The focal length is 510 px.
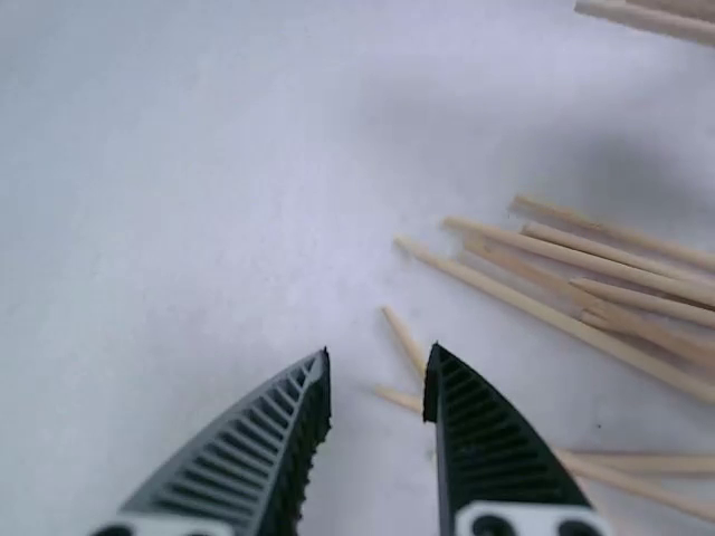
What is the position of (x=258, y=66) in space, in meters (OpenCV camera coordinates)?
(-0.045, -0.102, 0.264)

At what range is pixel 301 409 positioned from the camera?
0.363ft

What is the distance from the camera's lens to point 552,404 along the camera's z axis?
0.541ft

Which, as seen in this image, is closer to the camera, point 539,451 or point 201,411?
point 539,451

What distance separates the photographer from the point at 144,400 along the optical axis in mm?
194

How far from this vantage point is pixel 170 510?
0.083 meters

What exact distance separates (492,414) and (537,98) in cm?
16.0

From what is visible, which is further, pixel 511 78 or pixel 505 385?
pixel 511 78

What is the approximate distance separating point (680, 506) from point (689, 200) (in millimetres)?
105

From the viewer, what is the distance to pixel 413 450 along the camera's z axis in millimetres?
167

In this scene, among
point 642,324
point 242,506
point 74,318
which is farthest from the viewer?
point 74,318

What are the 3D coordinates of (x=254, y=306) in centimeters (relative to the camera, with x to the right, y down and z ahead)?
(-3.7, 1.8, 20.2)

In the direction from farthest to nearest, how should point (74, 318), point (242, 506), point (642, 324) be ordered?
point (74, 318)
point (642, 324)
point (242, 506)

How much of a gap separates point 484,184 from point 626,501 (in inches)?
4.70

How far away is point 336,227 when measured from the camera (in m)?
0.211

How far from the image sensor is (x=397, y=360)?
180mm

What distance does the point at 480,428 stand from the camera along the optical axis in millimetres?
103

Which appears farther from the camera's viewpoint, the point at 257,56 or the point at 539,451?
the point at 257,56

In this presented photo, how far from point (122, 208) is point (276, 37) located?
120mm

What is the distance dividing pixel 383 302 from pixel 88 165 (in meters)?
0.172

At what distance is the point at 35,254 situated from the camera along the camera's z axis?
0.789 ft

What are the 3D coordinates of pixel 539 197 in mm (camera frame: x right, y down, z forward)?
(75, -26, 199)

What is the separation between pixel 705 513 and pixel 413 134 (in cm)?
16.8
